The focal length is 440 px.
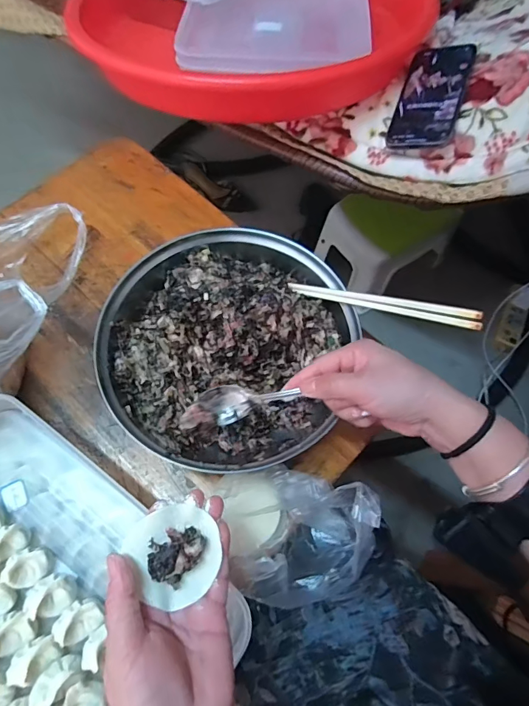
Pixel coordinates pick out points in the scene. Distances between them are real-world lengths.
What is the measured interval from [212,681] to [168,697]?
3.5 centimetres

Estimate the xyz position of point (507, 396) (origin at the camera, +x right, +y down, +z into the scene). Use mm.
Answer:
(571, 102, 1024)

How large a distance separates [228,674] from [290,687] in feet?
0.545

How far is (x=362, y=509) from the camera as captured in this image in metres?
0.367

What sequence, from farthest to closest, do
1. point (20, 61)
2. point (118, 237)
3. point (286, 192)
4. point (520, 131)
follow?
point (20, 61) > point (286, 192) > point (118, 237) > point (520, 131)

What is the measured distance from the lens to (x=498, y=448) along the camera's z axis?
0.332 metres

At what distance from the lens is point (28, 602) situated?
37.5 centimetres

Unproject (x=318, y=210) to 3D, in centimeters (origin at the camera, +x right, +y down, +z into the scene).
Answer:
(15.3, -40.2, 122.7)

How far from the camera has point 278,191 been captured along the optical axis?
1233 mm

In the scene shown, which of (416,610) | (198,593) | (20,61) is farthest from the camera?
(20,61)

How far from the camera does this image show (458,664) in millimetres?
410

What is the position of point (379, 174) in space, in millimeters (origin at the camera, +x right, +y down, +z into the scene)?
(155, -239, 584)

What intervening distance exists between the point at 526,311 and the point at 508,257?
19.7 centimetres

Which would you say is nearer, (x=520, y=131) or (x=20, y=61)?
(x=520, y=131)

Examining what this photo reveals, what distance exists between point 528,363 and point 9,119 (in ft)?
5.687

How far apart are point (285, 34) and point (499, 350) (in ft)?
2.738

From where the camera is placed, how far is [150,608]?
0.297 meters

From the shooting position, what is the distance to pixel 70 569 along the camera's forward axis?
0.406 meters

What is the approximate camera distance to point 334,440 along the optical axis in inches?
19.78

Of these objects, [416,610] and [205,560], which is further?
[416,610]

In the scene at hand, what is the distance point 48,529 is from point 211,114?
0.547 metres

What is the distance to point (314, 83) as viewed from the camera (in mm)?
574
